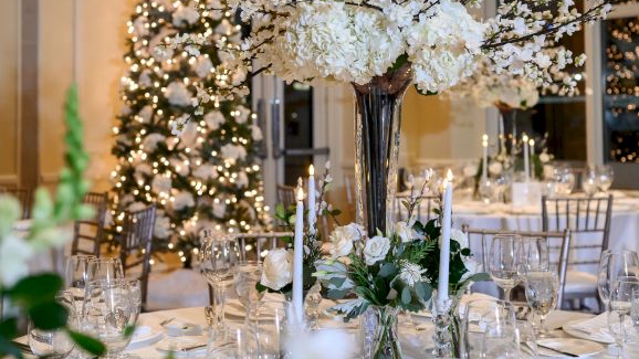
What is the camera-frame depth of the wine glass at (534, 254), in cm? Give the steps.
Edge pixels: (524, 236), (524, 277)
Physical size parallel to the image plane ≈ 10.9 cm
Size in pixels = 277 - 236 = 41 px
Focal length ≈ 810 px
Distance = focal length * physical size / size in pixels = 810 * 10.9 / 41 = 215.3 cm
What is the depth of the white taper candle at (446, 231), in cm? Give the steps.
Edge pixels: (448, 169), (442, 308)
Physical size parallel to the image plane ≈ 29.3 cm
Size in pixels = sqrt((448 - 442)^2 + (308 - 169)^2) = 139 px
Distance = focal length * physical size / size in pixels = 810 * 29.3 / 139 = 170.7 cm
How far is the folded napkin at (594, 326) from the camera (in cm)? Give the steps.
Edge pixels: (570, 326), (607, 314)
Physical size parallel to the image plane ≈ 10.4 cm
Size in pixels = sqrt((607 - 570)^2 + (326 - 314)^2) = 39 px
Distance = focal length * physical size / size in pixels = 810 * 10.4 / 39 = 216.0 cm
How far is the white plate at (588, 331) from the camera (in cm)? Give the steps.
Edge pixels: (563, 330), (607, 320)
Physical size parallel to the image plane ≈ 11.6 cm
Size in pixels = sqrt((607 - 563)^2 + (330 - 320)^2) = 45 px
Distance = focal length * physical size / size in pixels = 810 * 11.6 / 45 = 208.8 cm
